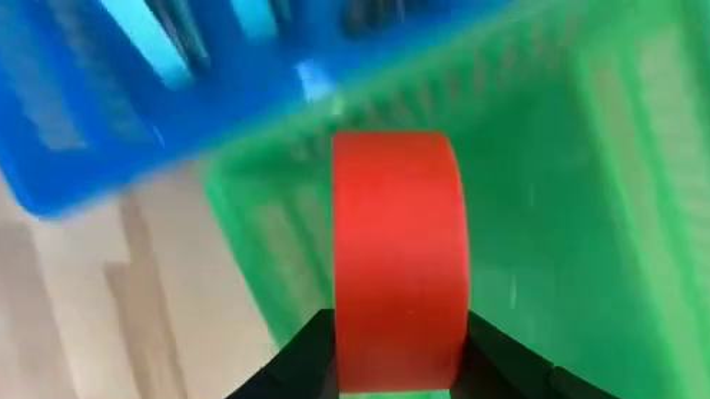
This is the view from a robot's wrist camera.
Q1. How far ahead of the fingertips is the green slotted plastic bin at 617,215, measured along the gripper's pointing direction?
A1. 5.1cm

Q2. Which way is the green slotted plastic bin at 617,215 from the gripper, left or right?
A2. right

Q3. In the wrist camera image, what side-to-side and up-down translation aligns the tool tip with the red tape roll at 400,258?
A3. left by 0.3cm, up by 2.5cm

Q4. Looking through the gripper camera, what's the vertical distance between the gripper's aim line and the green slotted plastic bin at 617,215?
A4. up by 1.5cm

